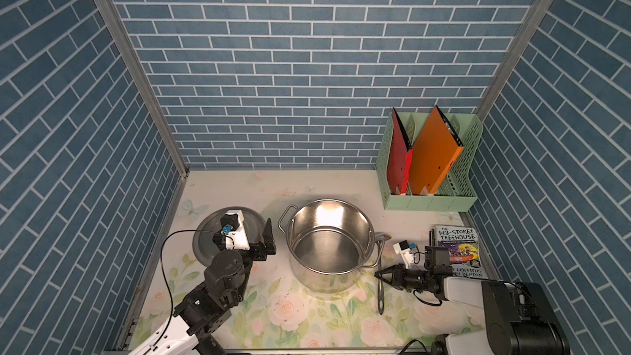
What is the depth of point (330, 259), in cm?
106.1
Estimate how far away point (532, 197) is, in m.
0.82
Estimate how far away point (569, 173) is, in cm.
70.9
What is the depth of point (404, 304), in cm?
86.7
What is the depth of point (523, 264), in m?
0.86
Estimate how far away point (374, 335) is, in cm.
81.1
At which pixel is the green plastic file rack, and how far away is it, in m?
(456, 191), 1.152 m
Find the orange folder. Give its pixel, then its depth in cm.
(430, 152), 103.9 cm
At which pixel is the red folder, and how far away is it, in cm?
(401, 145), 88.8 cm
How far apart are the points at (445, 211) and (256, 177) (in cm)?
78.3
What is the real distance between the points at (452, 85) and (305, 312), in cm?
90.3
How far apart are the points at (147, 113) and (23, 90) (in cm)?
45.9
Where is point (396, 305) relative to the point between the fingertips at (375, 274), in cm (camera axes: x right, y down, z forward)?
5.6, 8.8, -3.0
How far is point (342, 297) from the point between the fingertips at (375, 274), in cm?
13.0
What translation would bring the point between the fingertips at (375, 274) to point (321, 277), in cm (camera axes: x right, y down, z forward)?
-17.7, 0.0, -4.2
